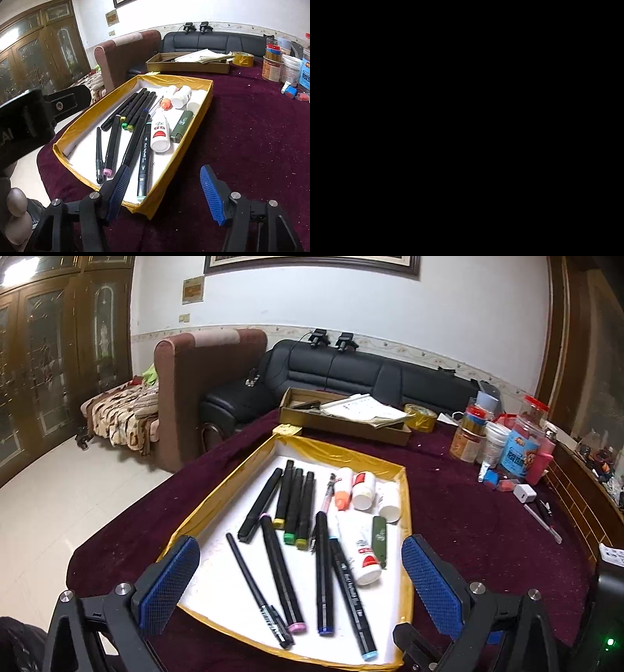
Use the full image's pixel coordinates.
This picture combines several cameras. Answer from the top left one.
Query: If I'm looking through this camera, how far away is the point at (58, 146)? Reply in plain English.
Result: It's 8.8 inches away.
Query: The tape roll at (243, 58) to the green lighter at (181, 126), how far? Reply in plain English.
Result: ~19.2 inches
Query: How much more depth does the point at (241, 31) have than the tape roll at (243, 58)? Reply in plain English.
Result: The point at (241, 31) is 25.5 inches farther back.
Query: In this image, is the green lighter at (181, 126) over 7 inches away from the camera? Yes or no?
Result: Yes.
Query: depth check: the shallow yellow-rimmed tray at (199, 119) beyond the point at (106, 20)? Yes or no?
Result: No.
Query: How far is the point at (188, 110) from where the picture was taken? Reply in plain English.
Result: I'd say 10.6 inches.
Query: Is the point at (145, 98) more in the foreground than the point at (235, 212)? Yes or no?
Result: No.
